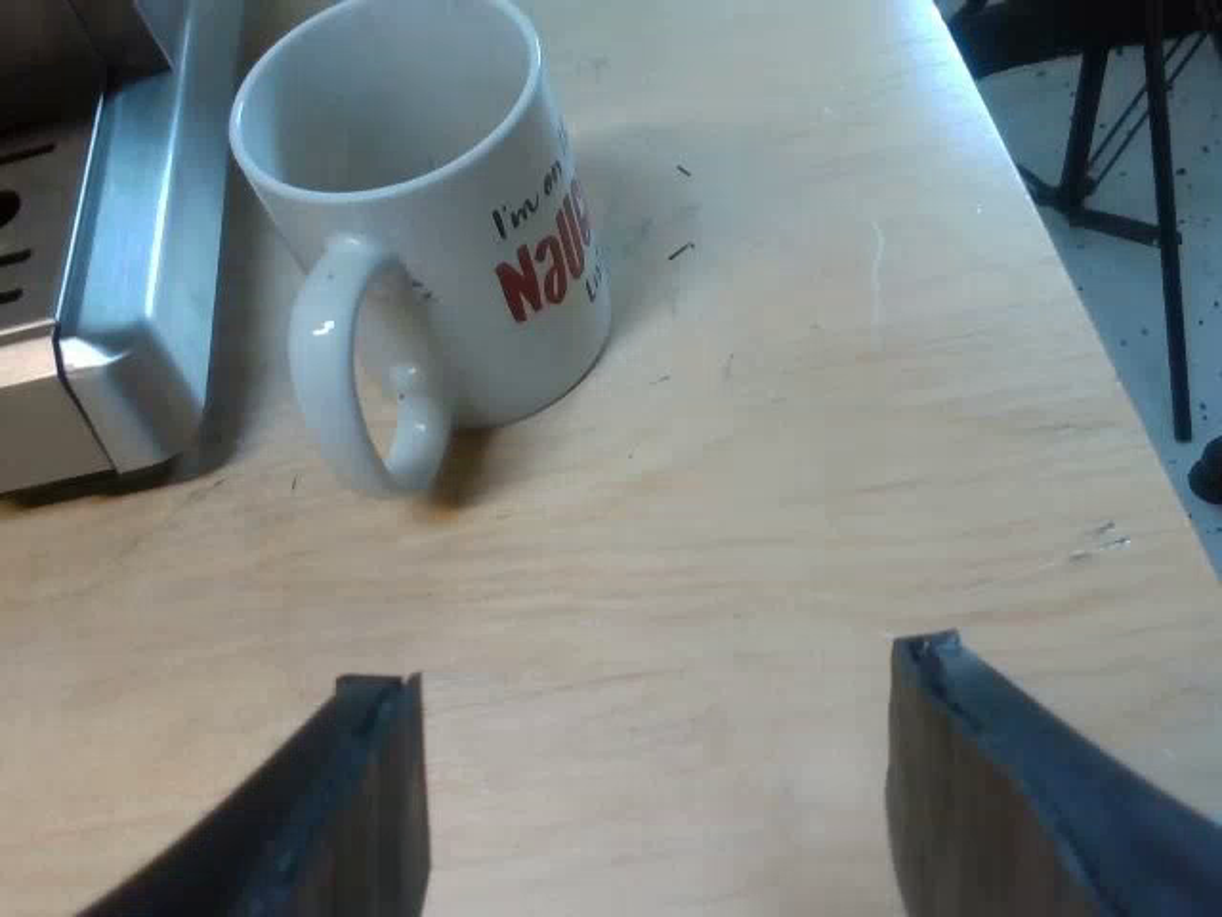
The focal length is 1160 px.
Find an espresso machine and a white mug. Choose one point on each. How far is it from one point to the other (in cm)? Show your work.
Espresso machine: pixel (132, 289), depth ≈ 33.4 cm
White mug: pixel (430, 230), depth ≈ 28.5 cm
Difference in the image plane ≈ 9.3 cm
Depth difference = 33.4 - 28.5 = 4.9 cm
Distance = sqrt(difference in the image plane^2 + depth difference^2) = sqrt(9.3^2 + 4.9^2) = 10.5 cm
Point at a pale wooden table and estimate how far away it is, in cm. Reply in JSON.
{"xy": [802, 480], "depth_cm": 32.2}
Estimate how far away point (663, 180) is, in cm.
39.8
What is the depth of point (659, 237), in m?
0.384
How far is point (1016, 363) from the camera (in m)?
0.331
